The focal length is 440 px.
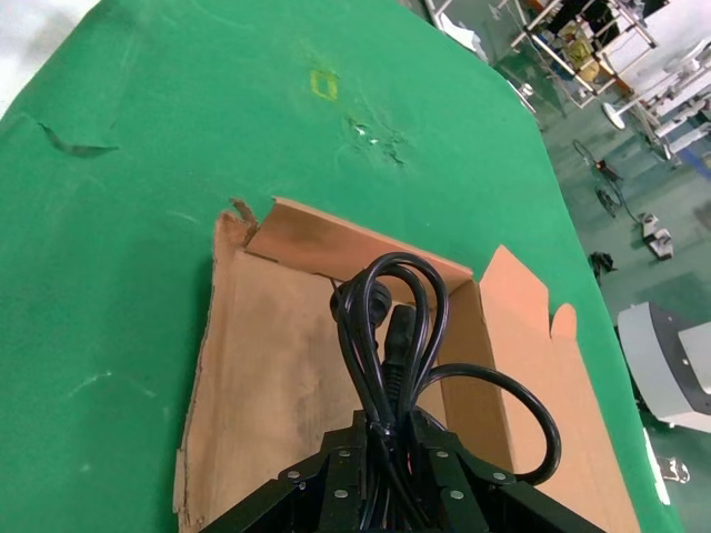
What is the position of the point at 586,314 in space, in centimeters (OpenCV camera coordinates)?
(28.1, 5.7, 53.4)

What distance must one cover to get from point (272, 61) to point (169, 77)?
4.63 inches

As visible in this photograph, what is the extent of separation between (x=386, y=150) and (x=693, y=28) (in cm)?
545.2

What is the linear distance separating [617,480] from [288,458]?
339 millimetres

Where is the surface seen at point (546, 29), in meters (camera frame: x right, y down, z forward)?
(1.734, -2.210, 3.969)

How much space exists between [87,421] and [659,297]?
353.5 cm

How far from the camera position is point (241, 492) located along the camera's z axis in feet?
0.747

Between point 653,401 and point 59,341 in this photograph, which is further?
point 653,401

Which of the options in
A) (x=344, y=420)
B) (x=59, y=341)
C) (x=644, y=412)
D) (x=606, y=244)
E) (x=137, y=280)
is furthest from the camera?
(x=606, y=244)

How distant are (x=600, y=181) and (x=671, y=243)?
2.596 ft

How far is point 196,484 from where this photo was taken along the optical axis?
0.183 meters

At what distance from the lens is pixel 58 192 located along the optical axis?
0.246 metres

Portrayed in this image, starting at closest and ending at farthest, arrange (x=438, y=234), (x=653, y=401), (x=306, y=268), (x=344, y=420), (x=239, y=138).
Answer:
(x=344, y=420) → (x=306, y=268) → (x=239, y=138) → (x=438, y=234) → (x=653, y=401)

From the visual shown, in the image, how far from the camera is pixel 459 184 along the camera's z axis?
512 mm

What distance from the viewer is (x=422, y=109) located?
0.547 m

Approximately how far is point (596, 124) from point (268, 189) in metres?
4.624

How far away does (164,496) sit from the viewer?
210mm

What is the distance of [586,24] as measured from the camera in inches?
149.91

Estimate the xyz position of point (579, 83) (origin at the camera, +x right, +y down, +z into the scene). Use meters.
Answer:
(2.070, -1.732, 4.030)

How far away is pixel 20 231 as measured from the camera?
0.742ft

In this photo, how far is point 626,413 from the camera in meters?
0.475

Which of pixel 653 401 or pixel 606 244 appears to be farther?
pixel 606 244
